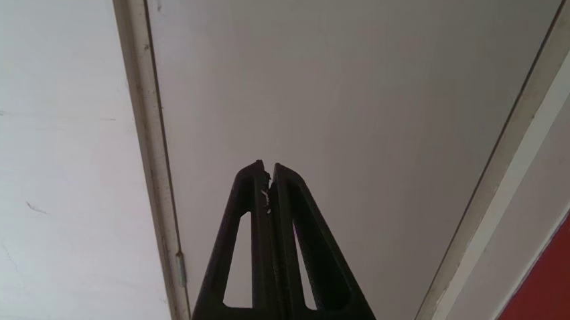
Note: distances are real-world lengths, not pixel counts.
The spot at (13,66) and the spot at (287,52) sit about 387 mm from each other.
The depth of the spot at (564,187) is 689 mm.
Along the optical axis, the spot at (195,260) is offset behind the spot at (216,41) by 264 mm.
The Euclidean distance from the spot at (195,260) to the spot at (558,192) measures 627 mm.
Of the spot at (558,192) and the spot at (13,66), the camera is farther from the spot at (558,192).
